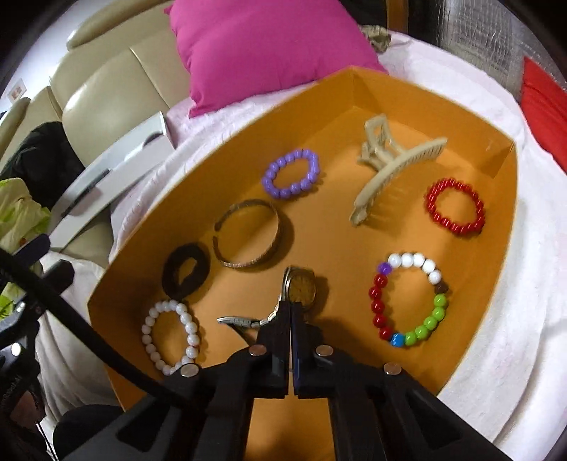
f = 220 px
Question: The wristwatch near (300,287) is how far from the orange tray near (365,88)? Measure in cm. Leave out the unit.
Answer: 23.2

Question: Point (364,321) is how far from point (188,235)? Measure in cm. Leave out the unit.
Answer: 15.2

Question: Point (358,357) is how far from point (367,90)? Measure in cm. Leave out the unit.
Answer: 26.5

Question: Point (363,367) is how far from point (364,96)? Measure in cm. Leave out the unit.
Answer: 26.9

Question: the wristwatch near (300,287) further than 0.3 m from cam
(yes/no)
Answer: no

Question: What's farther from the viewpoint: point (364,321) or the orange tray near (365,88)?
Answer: orange tray near (365,88)

